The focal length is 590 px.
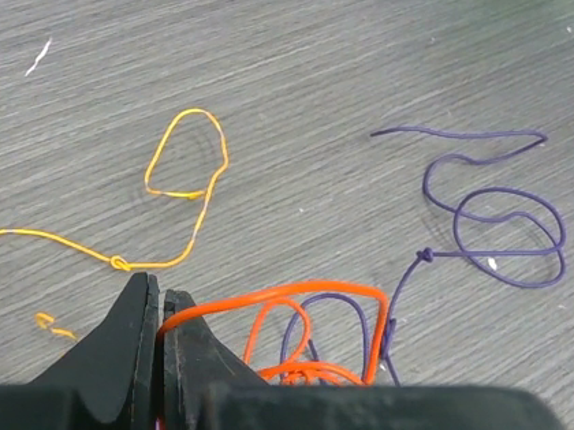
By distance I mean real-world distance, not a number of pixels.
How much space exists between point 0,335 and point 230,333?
0.094m

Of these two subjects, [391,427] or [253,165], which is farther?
[253,165]

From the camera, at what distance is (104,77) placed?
280 mm

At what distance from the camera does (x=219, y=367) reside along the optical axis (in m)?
0.089

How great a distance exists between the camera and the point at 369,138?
1.028 feet

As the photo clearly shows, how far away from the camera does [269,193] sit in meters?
0.282

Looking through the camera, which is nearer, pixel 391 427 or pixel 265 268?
pixel 391 427

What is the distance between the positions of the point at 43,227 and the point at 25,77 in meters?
0.079

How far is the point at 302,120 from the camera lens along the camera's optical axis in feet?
1.000

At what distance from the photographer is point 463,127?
0.335m

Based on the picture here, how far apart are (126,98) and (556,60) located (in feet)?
0.829

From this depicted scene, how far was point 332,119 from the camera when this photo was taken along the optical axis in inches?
12.25

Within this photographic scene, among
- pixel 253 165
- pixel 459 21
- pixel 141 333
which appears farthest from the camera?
pixel 459 21

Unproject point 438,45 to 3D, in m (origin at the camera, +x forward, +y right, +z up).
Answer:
(0.354, 0.082, 0.095)

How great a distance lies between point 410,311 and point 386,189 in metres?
0.061

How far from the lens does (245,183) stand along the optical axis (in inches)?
11.03

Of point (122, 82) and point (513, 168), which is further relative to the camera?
point (513, 168)

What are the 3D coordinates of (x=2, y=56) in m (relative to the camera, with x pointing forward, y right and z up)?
(0.267, -0.137, 0.077)

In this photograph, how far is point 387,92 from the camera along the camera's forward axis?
0.329 m

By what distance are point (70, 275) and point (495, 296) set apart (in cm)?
19.6

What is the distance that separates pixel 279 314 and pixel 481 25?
0.222 m

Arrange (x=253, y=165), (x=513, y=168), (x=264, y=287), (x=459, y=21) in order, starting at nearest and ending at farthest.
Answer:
1. (x=264, y=287)
2. (x=253, y=165)
3. (x=513, y=168)
4. (x=459, y=21)

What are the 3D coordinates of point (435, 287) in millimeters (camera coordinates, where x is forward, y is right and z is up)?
(289, 67, -34)
